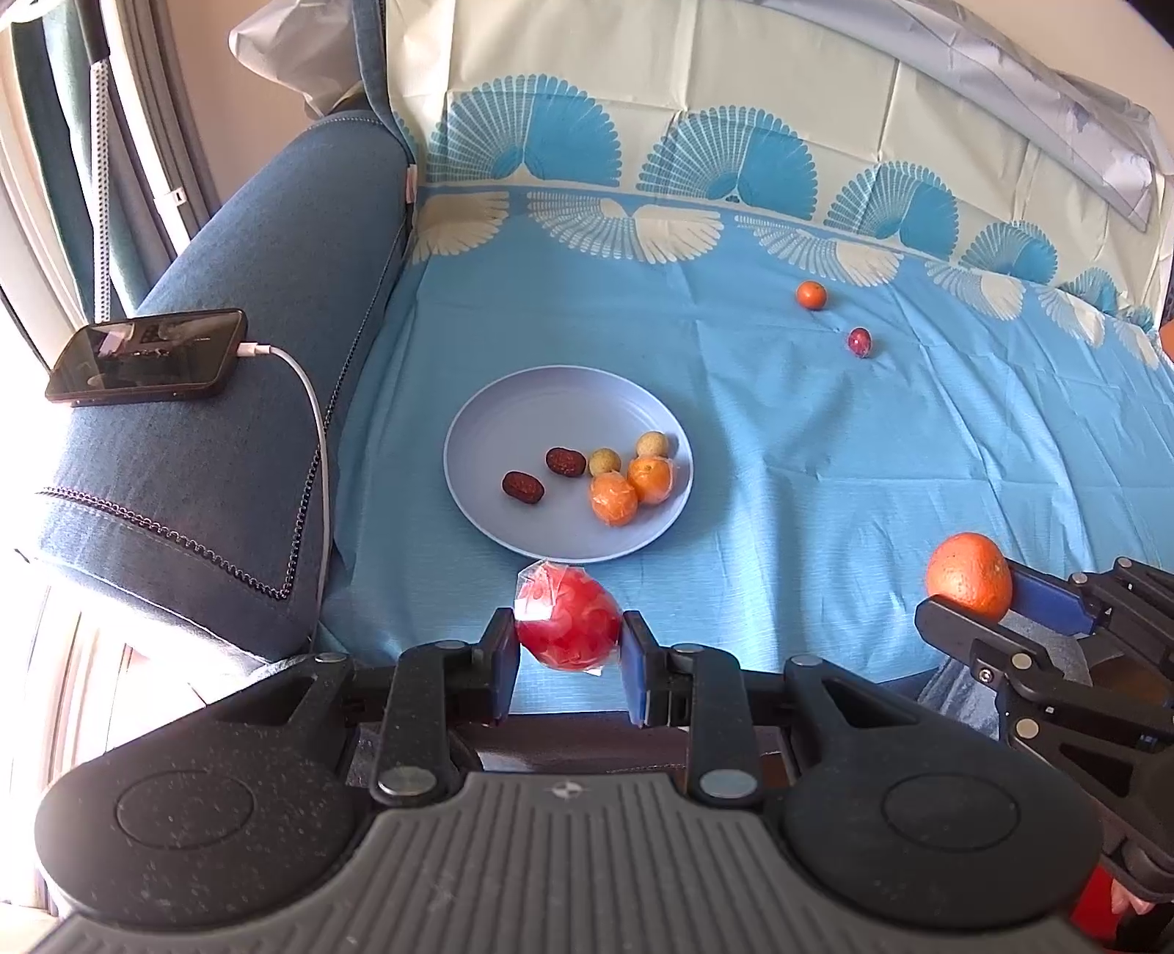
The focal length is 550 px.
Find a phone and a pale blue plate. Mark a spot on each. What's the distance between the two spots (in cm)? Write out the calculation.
Phone: pixel (181, 356), depth ~ 28.4 cm
Pale blue plate: pixel (532, 412), depth ~ 47.2 cm
Offset across the image ~ 22.3 cm
Depth offset = 47.2 - 28.4 = 18.8 cm
Straight-line distance = sqrt(offset across the image**2 + depth offset**2) = sqrt(22.3**2 + 18.8**2) = 29.2 cm
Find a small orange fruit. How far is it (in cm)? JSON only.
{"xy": [968, 571], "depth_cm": 14.9}
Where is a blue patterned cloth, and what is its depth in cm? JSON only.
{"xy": [1009, 412], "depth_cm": 53.2}
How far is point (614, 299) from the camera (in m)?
0.589
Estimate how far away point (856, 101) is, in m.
0.562
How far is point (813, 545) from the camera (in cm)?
41.9
